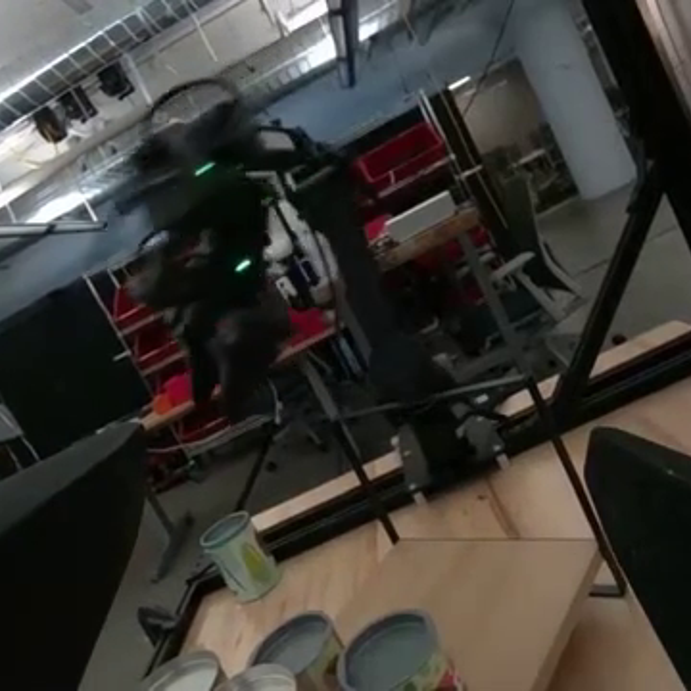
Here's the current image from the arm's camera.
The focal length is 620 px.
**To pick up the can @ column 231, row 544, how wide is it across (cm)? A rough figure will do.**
About 6 centimetres.

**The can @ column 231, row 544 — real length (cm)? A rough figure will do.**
About 10 centimetres.

